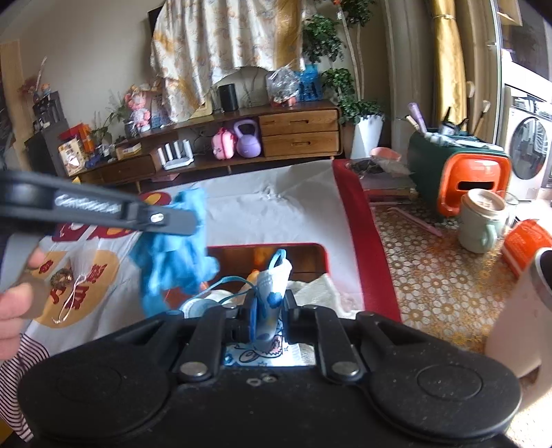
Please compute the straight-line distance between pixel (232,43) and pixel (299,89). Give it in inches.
About 22.8in, straight-line.
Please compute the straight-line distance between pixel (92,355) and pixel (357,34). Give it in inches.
About 74.6in, straight-line.
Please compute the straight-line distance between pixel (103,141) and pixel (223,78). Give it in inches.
About 53.2in, straight-line.
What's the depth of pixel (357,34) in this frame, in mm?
Maybe 1236mm.
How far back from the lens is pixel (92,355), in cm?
Roughly 5.2cm.
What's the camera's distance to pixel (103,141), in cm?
About 198.9cm from the camera.
